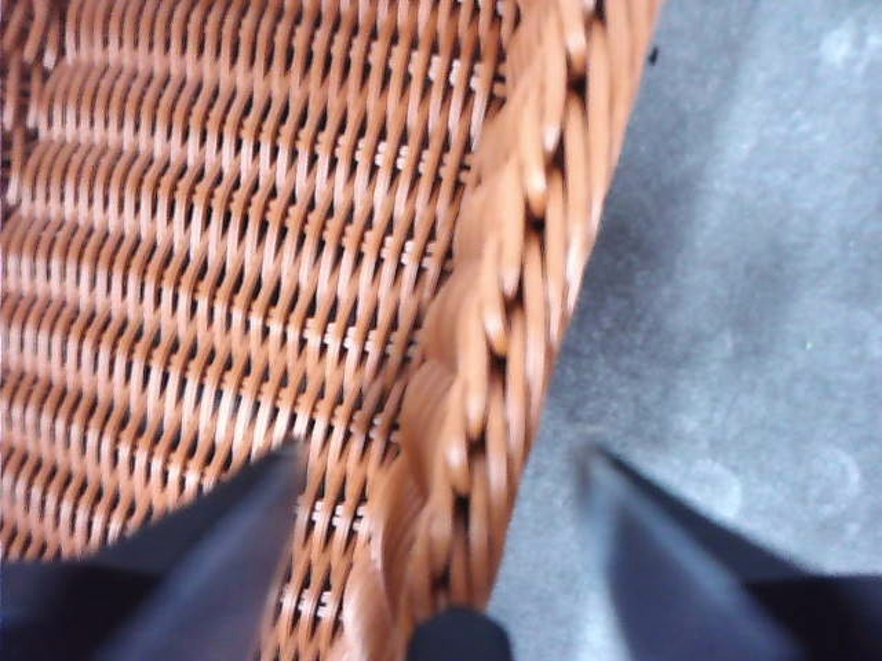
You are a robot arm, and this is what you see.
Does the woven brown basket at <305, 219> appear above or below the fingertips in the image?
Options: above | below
above
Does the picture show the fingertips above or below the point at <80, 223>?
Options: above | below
below
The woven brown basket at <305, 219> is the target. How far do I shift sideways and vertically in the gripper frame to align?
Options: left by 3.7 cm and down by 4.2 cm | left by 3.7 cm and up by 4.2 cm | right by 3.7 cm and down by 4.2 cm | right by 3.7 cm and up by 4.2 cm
left by 3.7 cm and up by 4.2 cm
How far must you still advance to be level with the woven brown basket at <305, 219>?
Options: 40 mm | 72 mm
40 mm
